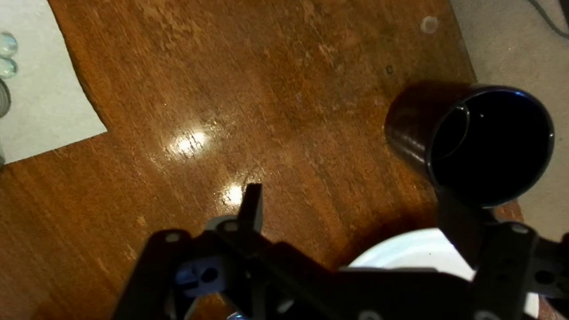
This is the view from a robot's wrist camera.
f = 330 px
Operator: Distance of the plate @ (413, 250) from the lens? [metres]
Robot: Close to 0.32 metres.
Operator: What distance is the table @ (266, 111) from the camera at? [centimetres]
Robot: It's about 30 centimetres away.
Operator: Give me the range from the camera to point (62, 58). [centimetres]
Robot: Roughly 28 centimetres from the viewpoint.
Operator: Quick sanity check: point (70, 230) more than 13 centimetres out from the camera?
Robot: Yes
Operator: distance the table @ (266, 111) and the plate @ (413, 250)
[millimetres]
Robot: It comes to 195 millimetres.
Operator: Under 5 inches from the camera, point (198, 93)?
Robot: No
